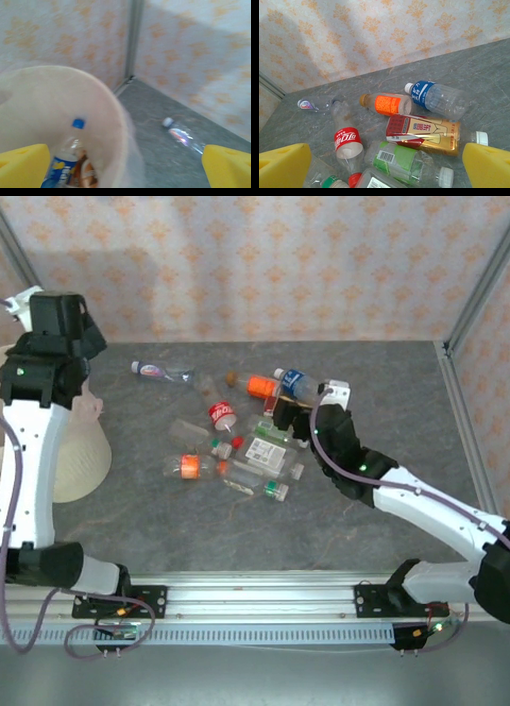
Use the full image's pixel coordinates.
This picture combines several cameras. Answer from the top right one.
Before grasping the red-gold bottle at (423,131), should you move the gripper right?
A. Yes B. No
A
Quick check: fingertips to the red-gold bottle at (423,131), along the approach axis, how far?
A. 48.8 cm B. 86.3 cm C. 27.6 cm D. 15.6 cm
D
